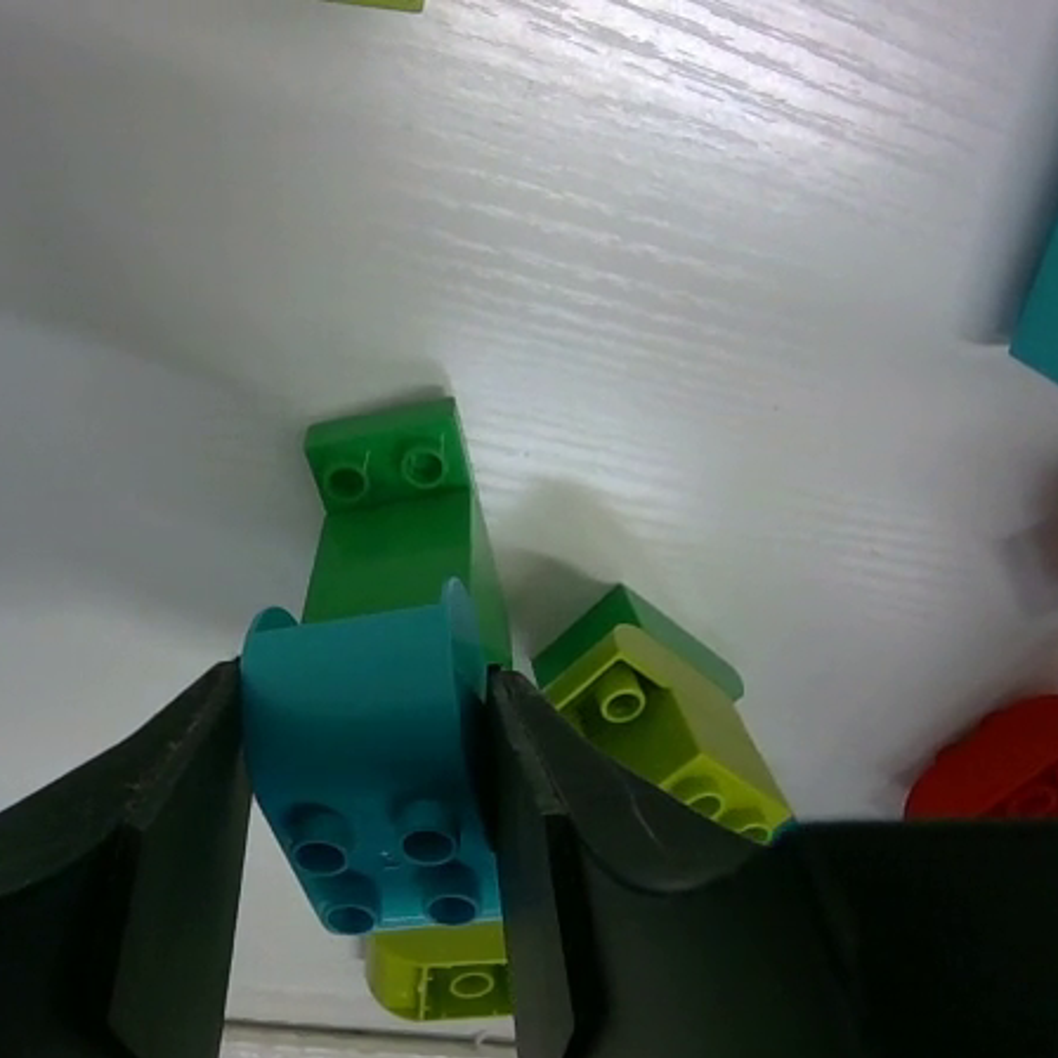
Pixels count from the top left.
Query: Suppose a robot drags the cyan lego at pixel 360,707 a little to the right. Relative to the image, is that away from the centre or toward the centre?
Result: toward the centre
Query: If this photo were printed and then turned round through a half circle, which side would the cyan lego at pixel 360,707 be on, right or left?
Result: right
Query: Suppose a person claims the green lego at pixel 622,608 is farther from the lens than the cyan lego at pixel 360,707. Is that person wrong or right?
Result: right
